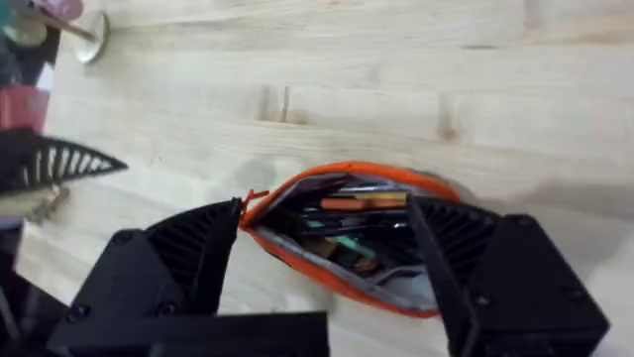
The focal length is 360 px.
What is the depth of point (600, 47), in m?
0.300
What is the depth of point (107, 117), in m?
0.625
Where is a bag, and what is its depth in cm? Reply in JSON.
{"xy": [340, 201], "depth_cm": 35.1}
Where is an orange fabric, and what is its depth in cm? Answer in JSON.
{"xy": [397, 174], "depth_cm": 30.0}
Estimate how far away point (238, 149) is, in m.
0.475
